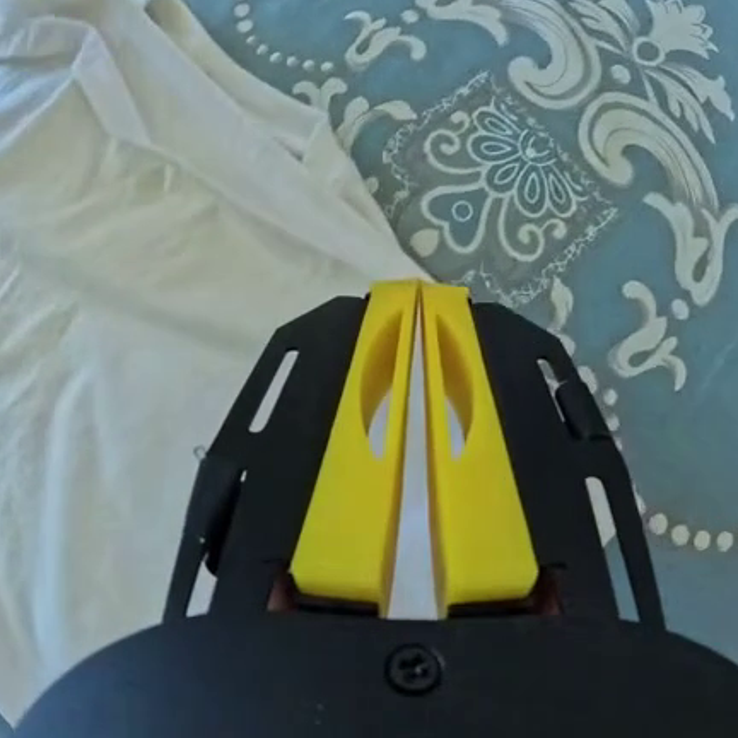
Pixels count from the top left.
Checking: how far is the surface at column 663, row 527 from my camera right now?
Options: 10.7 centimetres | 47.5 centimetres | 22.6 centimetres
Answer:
22.6 centimetres
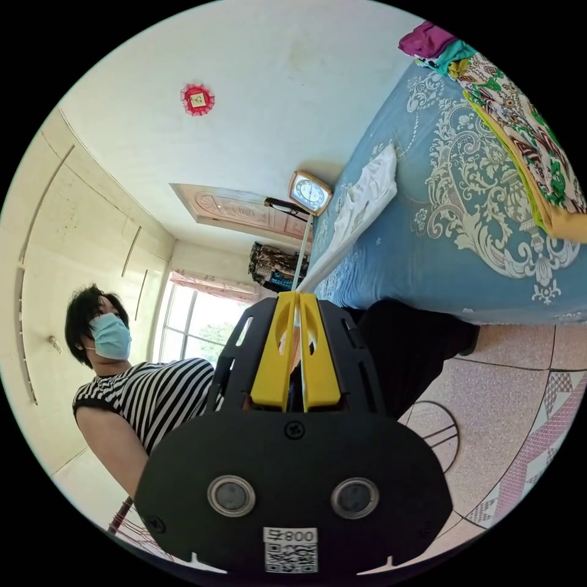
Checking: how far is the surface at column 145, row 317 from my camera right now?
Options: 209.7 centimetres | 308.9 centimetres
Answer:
308.9 centimetres
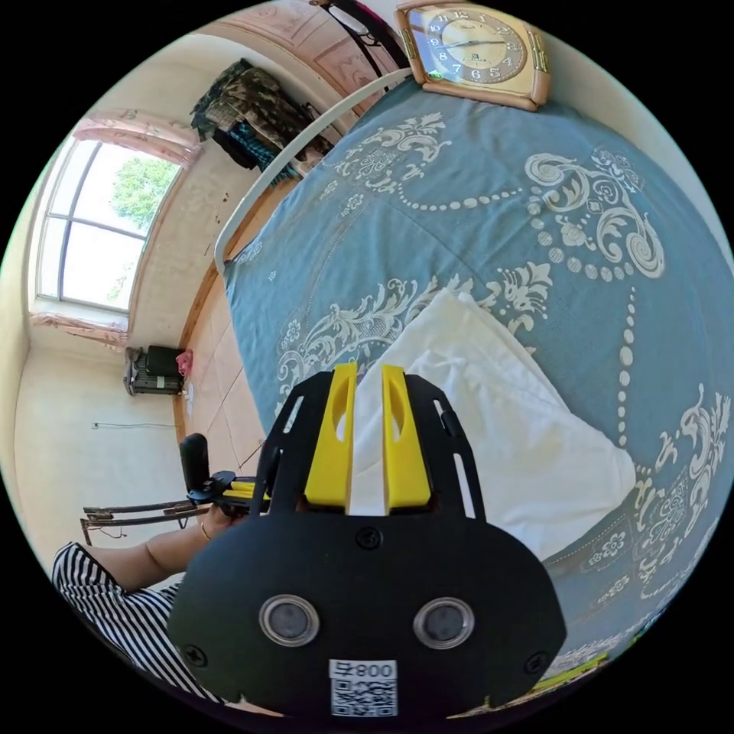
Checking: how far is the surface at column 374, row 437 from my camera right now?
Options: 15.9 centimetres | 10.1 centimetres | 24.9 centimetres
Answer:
24.9 centimetres
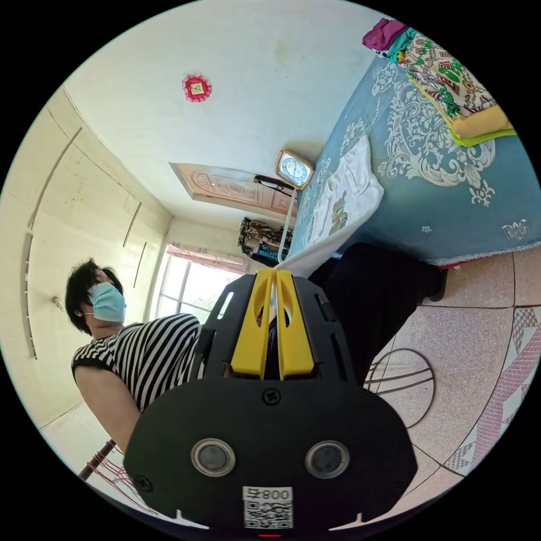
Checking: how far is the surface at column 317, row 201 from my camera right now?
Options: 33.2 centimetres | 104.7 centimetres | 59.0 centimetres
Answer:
104.7 centimetres
